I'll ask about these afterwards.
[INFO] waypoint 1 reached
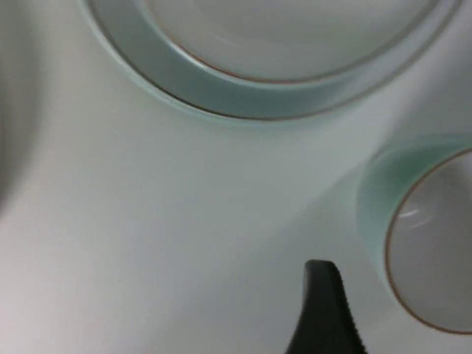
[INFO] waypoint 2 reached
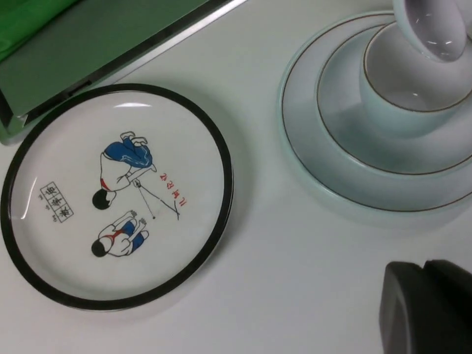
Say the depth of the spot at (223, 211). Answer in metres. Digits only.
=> 0.339
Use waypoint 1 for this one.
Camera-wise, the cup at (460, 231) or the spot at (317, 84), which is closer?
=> spot at (317, 84)
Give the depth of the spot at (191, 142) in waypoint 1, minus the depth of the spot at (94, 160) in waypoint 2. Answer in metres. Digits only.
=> -0.173
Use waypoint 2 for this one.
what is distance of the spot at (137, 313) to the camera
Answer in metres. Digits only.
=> 0.343
